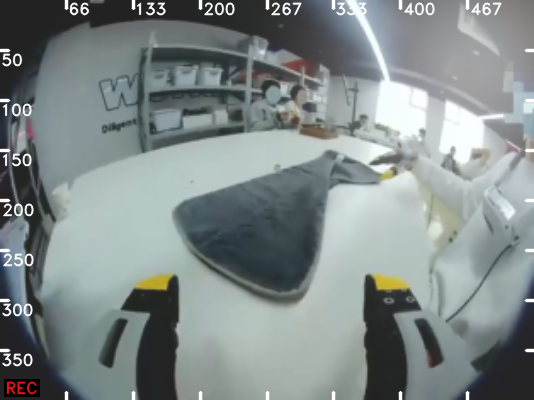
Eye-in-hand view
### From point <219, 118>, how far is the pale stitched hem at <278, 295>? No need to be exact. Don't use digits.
Two thousand seven hundred thirty-four millimetres

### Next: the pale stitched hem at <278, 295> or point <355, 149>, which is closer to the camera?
The pale stitched hem at <278, 295>

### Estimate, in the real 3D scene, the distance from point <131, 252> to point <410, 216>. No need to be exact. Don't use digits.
Six hundred thirty-eight millimetres

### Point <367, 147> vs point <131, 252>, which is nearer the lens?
Point <131, 252>

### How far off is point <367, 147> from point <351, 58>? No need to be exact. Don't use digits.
Four thousand one hundred sixty-five millimetres

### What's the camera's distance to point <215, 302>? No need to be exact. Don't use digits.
One hundred seventy-eight millimetres

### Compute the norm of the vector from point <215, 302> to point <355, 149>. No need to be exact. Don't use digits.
One thousand two hundred fifteen millimetres

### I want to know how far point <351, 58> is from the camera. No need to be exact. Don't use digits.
Three thousand two hundred eighty-five millimetres

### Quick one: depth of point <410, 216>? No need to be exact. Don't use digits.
Three hundred seventy-three millimetres

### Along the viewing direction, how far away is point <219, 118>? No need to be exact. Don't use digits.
Two thousand four hundred thirty-one millimetres

